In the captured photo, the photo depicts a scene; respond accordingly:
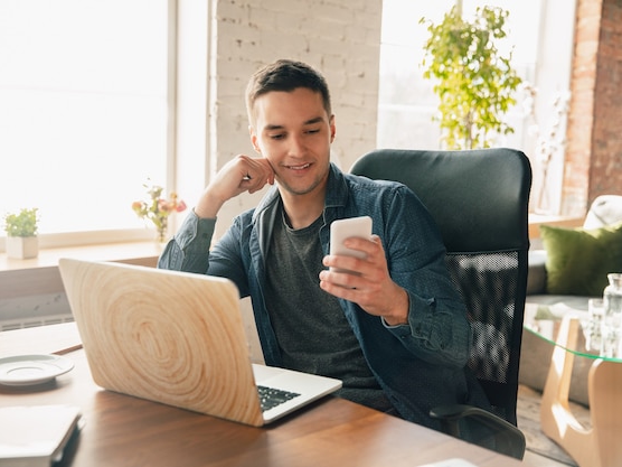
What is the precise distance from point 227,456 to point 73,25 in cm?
242

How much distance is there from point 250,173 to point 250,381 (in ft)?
2.49

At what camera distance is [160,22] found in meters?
3.17

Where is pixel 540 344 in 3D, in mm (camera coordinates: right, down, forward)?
(1016, 490, 3248)

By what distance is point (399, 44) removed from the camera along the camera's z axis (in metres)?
4.21

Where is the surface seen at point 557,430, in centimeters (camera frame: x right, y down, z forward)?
(90, 72, 269)

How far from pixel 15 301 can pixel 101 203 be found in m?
0.63

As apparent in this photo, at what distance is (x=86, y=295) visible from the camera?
1.10 meters

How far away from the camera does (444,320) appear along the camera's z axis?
4.52ft

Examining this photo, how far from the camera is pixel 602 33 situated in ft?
15.8

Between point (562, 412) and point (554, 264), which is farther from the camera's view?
point (554, 264)

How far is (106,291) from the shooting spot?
1072 mm

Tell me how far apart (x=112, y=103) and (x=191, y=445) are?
7.69 ft

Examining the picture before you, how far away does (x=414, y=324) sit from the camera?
1.33m

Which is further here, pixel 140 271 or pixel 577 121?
pixel 577 121

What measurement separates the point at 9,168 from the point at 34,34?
53 cm

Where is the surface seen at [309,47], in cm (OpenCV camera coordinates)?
(-1, -82, 325)

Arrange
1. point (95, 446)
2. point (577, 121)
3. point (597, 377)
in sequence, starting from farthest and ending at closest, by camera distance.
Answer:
1. point (577, 121)
2. point (597, 377)
3. point (95, 446)

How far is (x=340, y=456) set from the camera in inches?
37.5

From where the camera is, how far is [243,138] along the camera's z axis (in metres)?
3.12

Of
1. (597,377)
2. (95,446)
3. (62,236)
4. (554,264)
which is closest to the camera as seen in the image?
(95,446)

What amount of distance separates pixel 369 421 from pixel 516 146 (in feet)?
13.9
